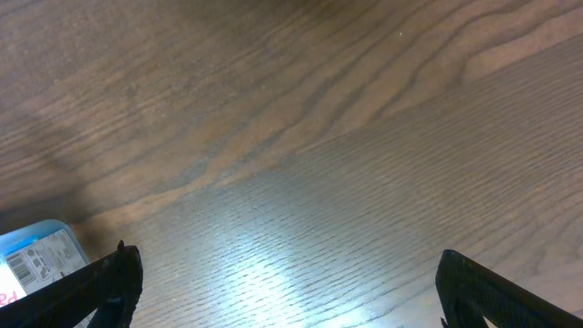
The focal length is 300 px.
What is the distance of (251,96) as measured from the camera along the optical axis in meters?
0.243

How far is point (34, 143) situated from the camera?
0.820 feet

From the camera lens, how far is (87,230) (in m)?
0.260

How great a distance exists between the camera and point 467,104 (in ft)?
0.792

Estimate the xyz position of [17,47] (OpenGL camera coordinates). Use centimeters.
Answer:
(-22.4, 9.5, -23.9)

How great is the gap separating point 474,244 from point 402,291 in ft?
0.245

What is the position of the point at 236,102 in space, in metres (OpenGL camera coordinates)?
(-0.045, 0.050, -0.243)

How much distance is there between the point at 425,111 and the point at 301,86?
103 mm

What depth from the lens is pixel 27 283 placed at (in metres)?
0.206

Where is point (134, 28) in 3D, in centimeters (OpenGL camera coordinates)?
(-12.6, 10.9, -23.6)

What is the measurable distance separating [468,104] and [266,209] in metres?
0.187

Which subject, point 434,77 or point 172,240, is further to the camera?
point 172,240

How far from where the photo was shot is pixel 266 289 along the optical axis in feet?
0.870

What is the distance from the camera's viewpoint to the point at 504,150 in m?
0.246

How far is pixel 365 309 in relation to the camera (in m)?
0.267

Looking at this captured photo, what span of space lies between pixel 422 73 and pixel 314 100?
0.089m

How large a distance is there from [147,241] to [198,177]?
2.92 inches

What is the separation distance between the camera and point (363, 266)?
10.28 inches

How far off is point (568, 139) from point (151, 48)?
0.348 meters

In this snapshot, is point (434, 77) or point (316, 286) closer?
point (434, 77)
